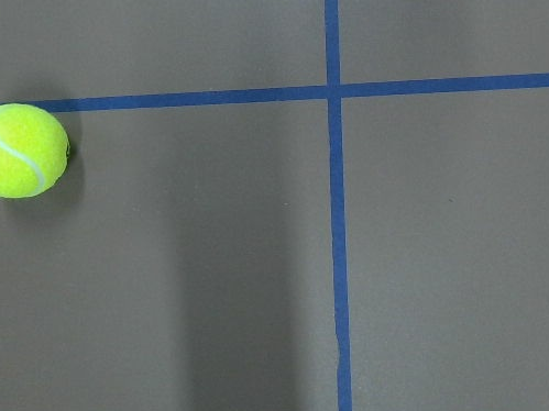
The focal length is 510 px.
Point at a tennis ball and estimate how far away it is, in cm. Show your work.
Pixel: (17, 146)
Edge pixels: (15, 103), (15, 197)
Size in pixels = 197 - 103 = 94 px
Physical size ≈ 6.5 cm
Depth = focal length * physical size / size in pixels = 510 * 6.5 / 94 = 35.3 cm
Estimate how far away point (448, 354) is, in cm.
36.9
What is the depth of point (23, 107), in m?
0.36
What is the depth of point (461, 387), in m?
0.37
